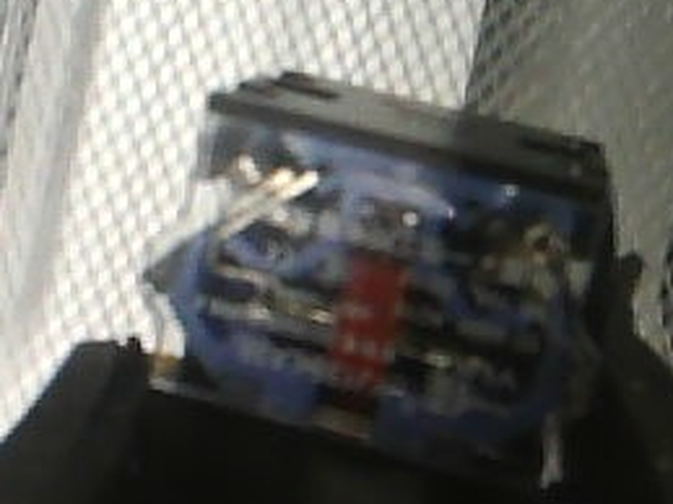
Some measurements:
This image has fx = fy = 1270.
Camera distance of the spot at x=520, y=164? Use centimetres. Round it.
That's 11 cm.
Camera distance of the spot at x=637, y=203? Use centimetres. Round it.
That's 27 cm.
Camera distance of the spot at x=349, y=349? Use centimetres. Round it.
That's 11 cm.
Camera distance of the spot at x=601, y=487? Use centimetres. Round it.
That's 10 cm.
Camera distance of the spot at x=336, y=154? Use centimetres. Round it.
That's 11 cm.
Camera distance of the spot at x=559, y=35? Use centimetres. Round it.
That's 28 cm.
